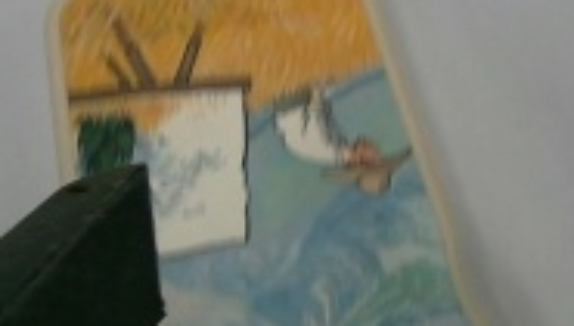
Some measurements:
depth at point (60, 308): 7 cm
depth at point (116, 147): 17 cm
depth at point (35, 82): 18 cm
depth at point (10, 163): 17 cm
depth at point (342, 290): 15 cm
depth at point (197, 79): 18 cm
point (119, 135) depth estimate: 17 cm
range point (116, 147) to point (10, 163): 3 cm
